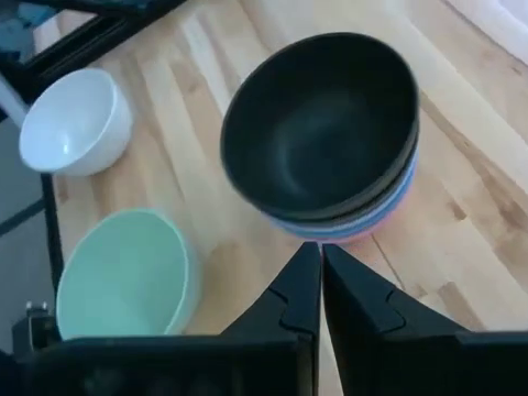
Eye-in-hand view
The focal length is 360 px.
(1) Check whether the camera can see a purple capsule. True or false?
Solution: false
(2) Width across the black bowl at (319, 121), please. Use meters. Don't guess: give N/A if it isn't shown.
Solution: 0.155 m
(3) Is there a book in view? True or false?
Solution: false
